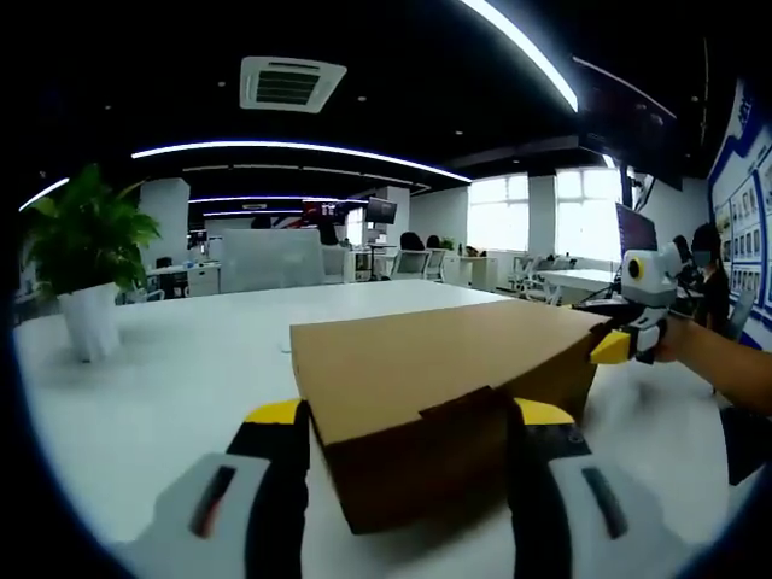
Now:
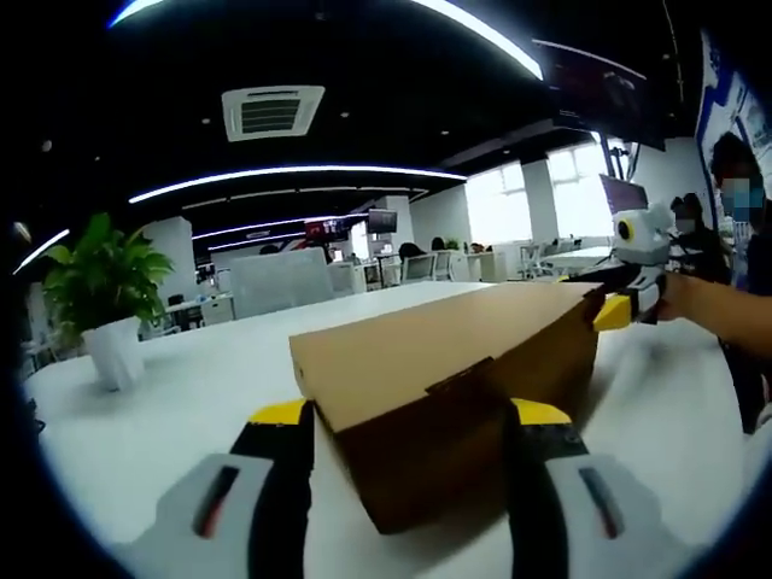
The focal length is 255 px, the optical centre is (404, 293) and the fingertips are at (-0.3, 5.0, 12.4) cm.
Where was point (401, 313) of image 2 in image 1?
[402, 317]
